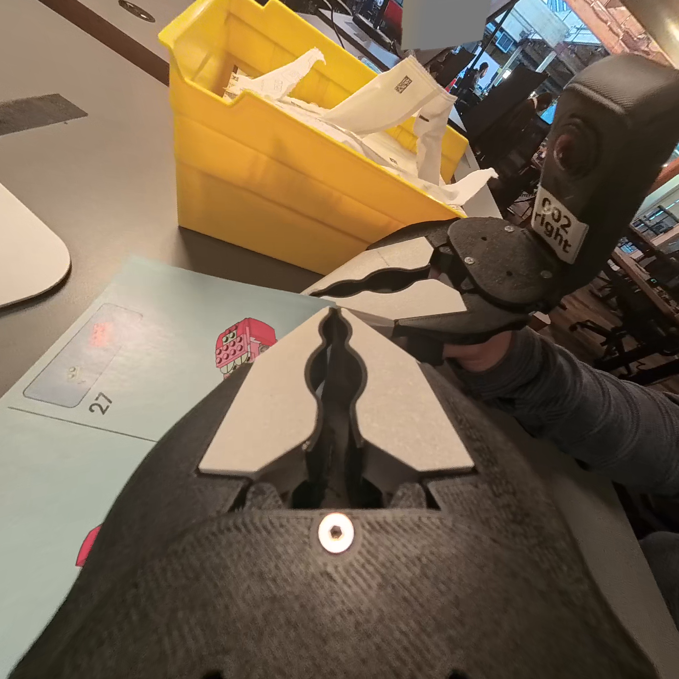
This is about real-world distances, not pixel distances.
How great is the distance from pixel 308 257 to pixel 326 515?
0.672 feet

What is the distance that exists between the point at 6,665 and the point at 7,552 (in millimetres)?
29

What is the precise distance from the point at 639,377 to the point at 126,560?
2.93m

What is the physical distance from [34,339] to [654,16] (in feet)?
23.21

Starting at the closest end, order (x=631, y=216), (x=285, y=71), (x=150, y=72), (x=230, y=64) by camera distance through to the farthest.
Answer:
(x=631, y=216) < (x=285, y=71) < (x=230, y=64) < (x=150, y=72)

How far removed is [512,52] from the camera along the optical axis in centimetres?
452.9

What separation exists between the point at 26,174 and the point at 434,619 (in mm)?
269

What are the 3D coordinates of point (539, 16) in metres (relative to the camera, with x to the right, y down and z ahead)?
(3.119, -5.052, 4.450)

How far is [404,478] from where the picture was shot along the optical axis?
0.215 ft

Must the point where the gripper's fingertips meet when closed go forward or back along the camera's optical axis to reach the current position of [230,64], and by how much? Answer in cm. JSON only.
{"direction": "forward", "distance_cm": 11.0}

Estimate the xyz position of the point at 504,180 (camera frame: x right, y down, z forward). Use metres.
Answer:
(2.161, -2.086, 3.731)

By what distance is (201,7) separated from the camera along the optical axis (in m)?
0.16

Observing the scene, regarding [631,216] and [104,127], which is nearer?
[631,216]

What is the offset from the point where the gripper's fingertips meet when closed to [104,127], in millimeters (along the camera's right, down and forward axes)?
(-181, -149, 68)

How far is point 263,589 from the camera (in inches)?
1.72

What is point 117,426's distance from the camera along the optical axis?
0.12 m

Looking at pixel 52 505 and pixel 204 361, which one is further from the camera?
pixel 204 361

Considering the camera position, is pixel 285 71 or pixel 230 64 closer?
pixel 285 71

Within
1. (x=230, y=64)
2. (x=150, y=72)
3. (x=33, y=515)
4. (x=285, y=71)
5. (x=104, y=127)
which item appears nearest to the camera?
(x=33, y=515)

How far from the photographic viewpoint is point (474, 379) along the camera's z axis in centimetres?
22.4

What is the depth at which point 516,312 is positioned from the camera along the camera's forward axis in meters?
0.16

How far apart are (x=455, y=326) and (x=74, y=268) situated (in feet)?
0.67

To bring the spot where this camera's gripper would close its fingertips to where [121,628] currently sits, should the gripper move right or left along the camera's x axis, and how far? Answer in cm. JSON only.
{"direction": "left", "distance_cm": 3.1}

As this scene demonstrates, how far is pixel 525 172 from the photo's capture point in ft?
11.20

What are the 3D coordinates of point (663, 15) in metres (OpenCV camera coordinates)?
(4.237, -4.237, 3.720)

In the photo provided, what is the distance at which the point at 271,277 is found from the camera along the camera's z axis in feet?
0.72

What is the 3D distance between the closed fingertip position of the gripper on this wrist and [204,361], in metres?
0.08
